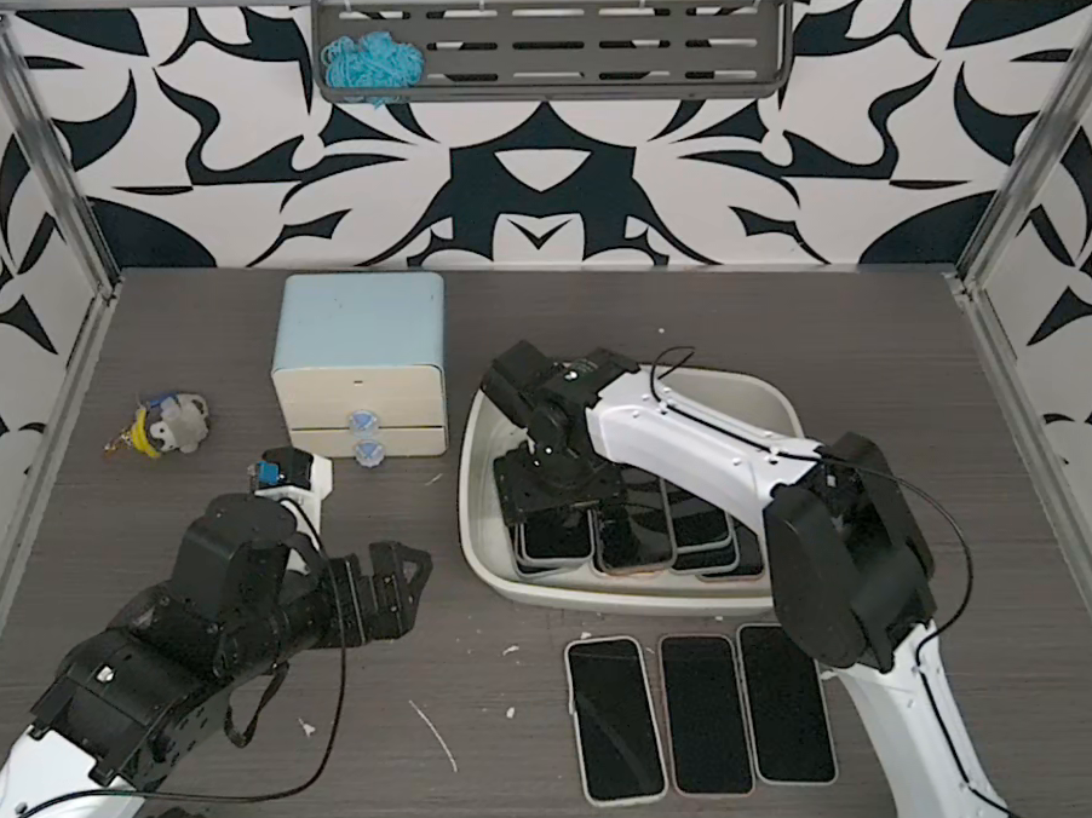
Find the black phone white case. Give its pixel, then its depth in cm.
(703, 698), 86.2 cm
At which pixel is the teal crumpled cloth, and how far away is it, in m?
(374, 61), 0.922 m
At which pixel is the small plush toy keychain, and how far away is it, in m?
(172, 420), 1.014 m
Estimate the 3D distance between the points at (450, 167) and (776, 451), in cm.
66.1
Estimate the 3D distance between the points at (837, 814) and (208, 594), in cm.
60.5
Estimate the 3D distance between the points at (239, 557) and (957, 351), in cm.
97.7
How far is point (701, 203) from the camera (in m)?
1.190
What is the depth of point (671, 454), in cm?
65.6
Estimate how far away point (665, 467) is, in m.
0.670
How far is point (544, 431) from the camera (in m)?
0.740
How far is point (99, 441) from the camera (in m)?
1.050
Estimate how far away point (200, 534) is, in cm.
53.8
